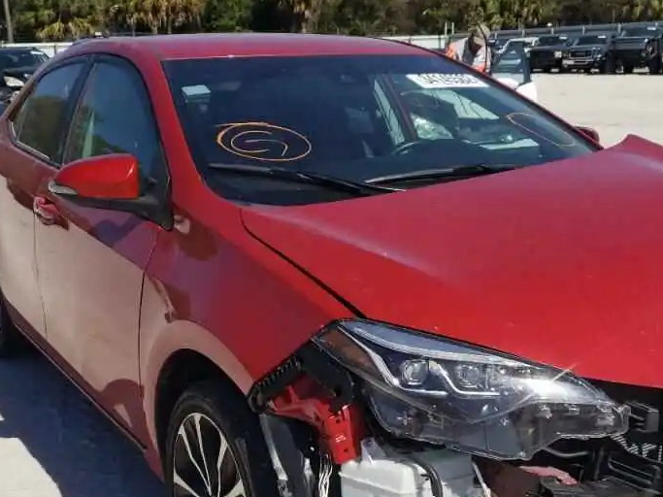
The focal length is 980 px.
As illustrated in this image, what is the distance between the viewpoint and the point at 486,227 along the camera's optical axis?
9.00ft

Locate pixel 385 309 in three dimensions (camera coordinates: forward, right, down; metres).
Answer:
(2.35, 0.13, 0.15)

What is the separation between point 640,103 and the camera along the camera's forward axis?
22.6 m

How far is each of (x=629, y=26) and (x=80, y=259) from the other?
43051 mm

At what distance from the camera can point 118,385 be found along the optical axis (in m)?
3.47

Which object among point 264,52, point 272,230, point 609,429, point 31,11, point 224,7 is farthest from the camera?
point 224,7

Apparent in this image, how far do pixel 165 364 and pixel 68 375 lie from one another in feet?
4.28

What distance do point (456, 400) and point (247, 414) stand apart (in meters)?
0.65

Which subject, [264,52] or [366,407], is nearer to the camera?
[366,407]

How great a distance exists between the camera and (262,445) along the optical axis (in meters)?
2.55

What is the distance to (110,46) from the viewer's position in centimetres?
413

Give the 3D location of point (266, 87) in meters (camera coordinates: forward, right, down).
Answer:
(3.62, -0.24, -0.58)

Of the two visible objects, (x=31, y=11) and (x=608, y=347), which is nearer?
(x=608, y=347)

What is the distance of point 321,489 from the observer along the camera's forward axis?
240 cm

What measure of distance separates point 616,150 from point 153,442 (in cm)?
197

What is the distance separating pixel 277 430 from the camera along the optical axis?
2.48m

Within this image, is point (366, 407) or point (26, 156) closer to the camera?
point (366, 407)

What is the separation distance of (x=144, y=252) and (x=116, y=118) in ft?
2.67

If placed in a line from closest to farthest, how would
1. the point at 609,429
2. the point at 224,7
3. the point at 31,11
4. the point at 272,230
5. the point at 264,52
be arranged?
the point at 609,429 → the point at 272,230 → the point at 264,52 → the point at 31,11 → the point at 224,7

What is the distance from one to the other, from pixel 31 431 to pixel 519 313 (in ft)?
9.66

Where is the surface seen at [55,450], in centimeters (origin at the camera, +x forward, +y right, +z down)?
(430, -123, 90)

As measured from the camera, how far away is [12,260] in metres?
4.75

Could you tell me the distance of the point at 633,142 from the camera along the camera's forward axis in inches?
150
